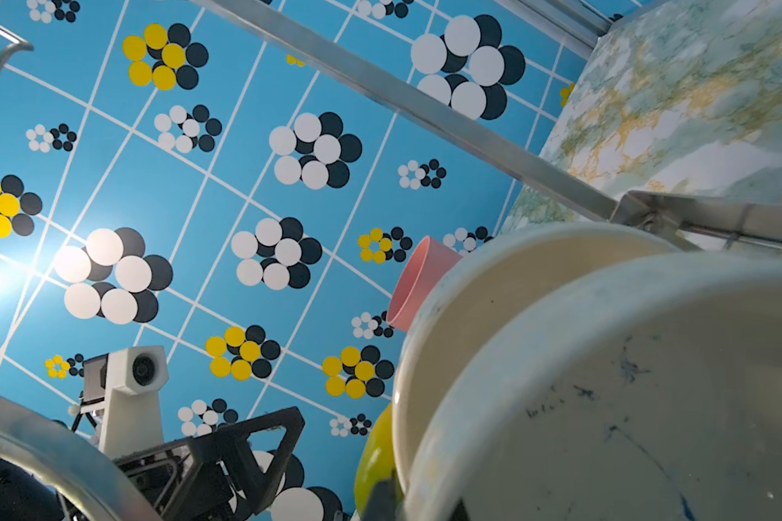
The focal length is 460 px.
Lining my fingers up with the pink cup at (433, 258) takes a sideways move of 2.8 centimeters to the right.
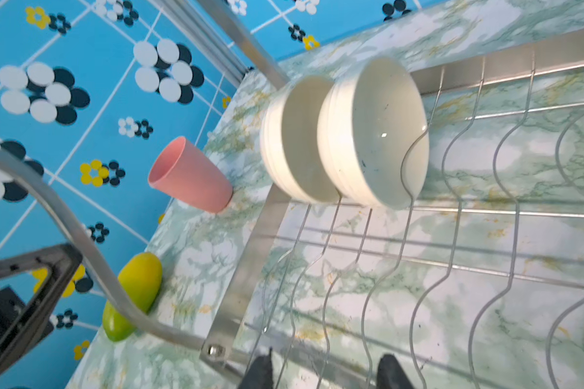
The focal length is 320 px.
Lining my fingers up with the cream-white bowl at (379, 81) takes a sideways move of 5.0 centimeters to the right.
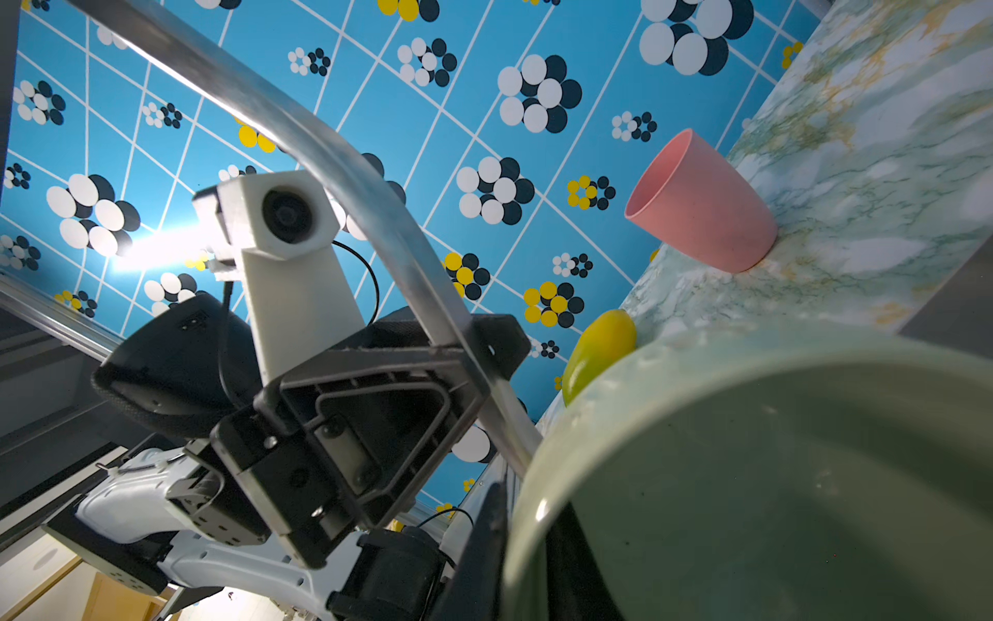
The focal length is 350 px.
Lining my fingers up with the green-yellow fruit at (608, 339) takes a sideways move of 9.8 centimeters to the right.
